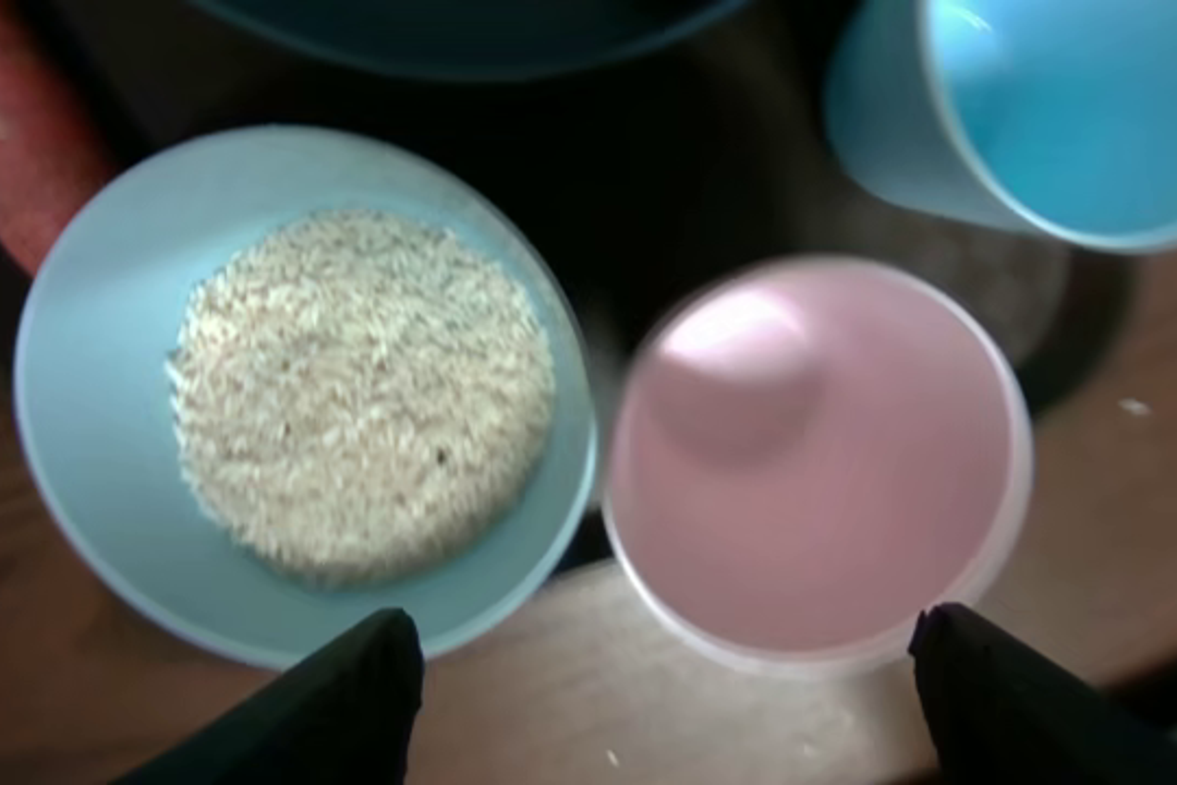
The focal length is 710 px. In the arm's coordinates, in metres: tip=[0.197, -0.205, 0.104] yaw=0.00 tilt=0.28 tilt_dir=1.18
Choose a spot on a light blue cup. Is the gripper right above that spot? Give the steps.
Light blue cup: at (240, 182)
Spot straight below the gripper: (644, 546)
Gap right in the picture ≈ -0.081 m
Gap up in the picture ≈ 0.065 m
Picture right, in the arm's axes = (cos(yaw), sin(yaw)) = (cos(0.00), sin(0.00)) = (1.000, 0.000)
Picture up, in the arm's axes = (-sin(yaw), cos(yaw)) = (0.000, 1.000)
Move = gap right × picture right + gap up × picture up = -0.081 × (1.000, 0.000) + 0.065 × (0.000, 1.000) = (-0.081, 0.065) m
Goal = tip + move = (0.197, -0.205) + (-0.081, 0.065) = (0.116, -0.140) m
Distance to move = √((-0.081)² + 0.065²) = 0.104 m
Lined up (within 0.02 m)? 0.104 ≥ 0.02, so no
